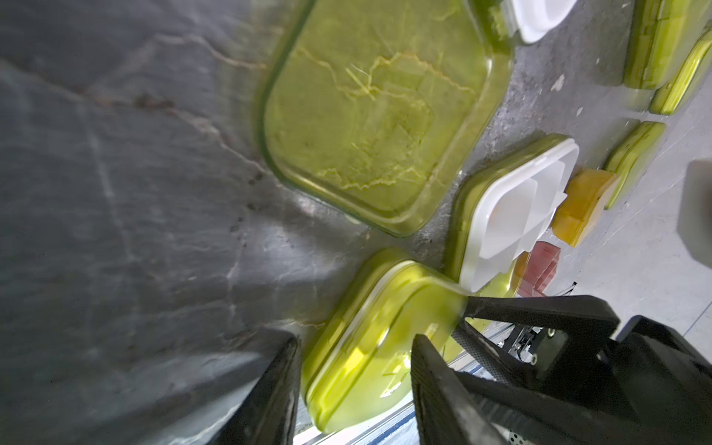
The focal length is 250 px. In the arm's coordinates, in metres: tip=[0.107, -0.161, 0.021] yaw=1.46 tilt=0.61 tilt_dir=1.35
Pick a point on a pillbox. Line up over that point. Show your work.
Pillbox: at (366, 347)
Spot straight below the gripper: (355, 353)
Offset right in the image ≈ 0.002 m
Offset up in the image ≈ 0.008 m
Image right, in the arm's axes = (cos(yaw), sin(yaw)) = (cos(1.46), sin(1.46)) = (0.111, 0.994)
Image up, in the arm's axes = (-sin(yaw), cos(yaw)) = (-0.994, 0.111)
Move = offset right · image right + offset up · image up = 0.002 · (0.111, 0.994) + 0.008 · (-0.994, 0.111) = (-0.008, 0.003) m
New position = tip + move = (0.107, -0.161) + (-0.008, 0.003) = (0.099, -0.158) m
Distance to move = √((-0.008)² + 0.003²) = 0.009 m
Lined up to begin with (within 0.02 m)? 0.009 < 0.02, so yes
